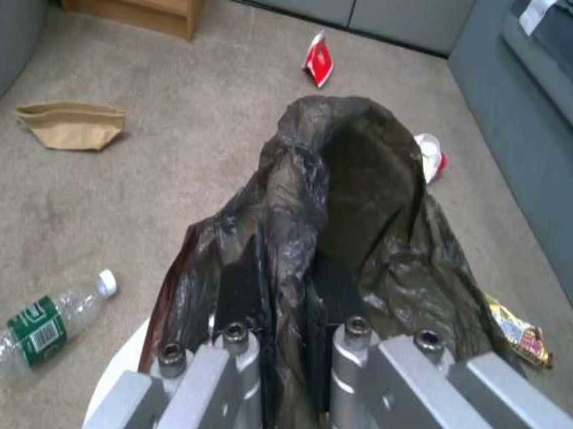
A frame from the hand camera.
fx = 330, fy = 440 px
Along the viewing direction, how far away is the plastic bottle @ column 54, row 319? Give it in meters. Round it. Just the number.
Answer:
0.47
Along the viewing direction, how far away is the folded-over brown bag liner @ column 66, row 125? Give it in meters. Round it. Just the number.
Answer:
0.72
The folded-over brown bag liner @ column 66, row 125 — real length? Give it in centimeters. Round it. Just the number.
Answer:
20
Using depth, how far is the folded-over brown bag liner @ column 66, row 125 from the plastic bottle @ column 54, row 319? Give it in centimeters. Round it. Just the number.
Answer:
39
